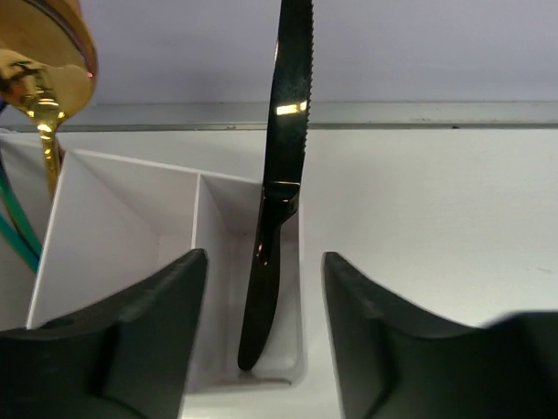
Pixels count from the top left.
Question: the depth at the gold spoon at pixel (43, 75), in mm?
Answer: 109 mm or so.

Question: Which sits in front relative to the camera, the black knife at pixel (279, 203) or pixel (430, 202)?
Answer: I'd say the black knife at pixel (279, 203).

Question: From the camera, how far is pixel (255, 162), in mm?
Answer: About 268 mm.

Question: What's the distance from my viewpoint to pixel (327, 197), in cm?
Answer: It's about 25.6 cm away.

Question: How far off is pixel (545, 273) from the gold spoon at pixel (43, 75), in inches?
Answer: roughly 11.3 in

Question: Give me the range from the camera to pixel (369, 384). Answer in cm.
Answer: About 7.8 cm from the camera.

